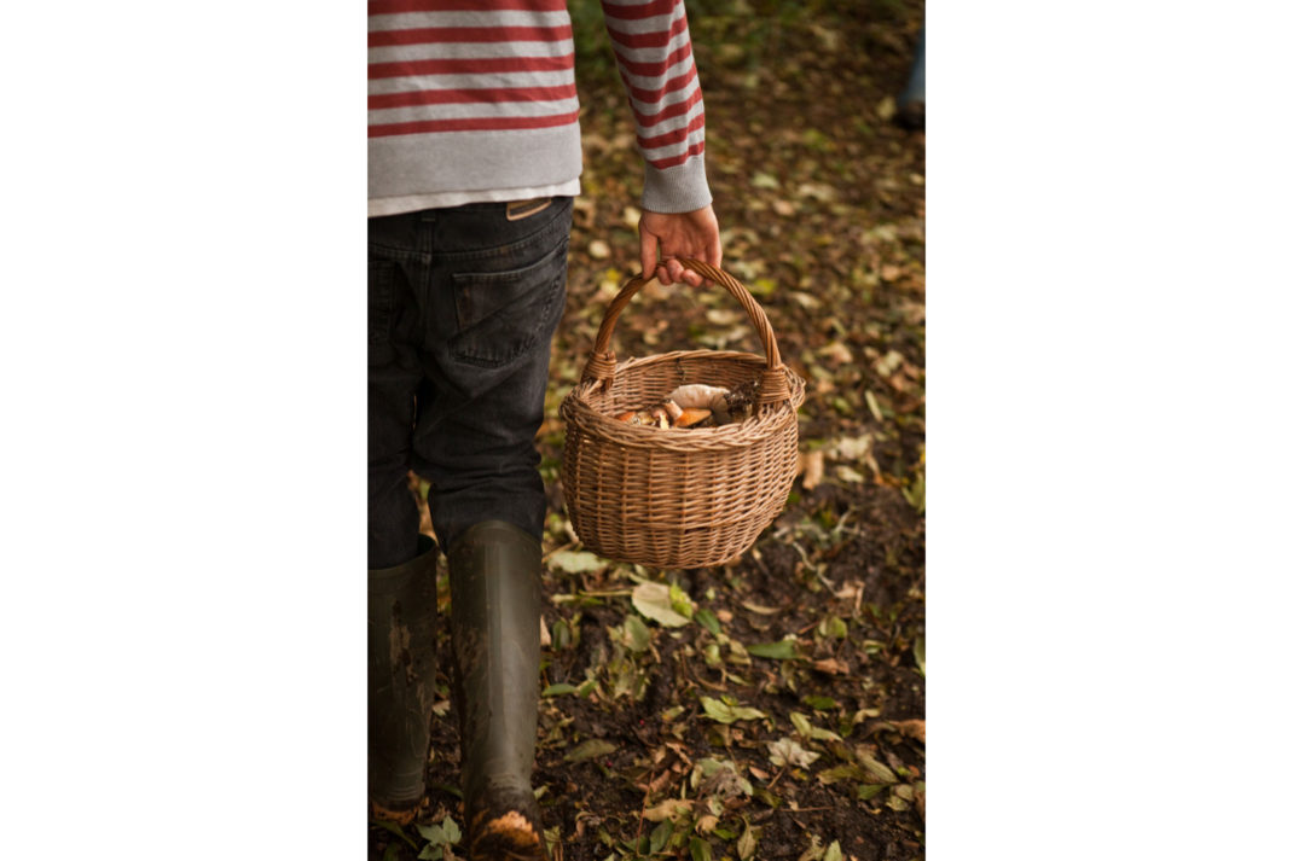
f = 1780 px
width (the basket handle): 0.2 m
physical length of the rubber boot at (498,688): 0.4 m
the wicker basket est. width: 0.3 m
camera depth of the dark jeans: 2.0 m
the rubber boot at (498,688) camera depth: 2.0 m
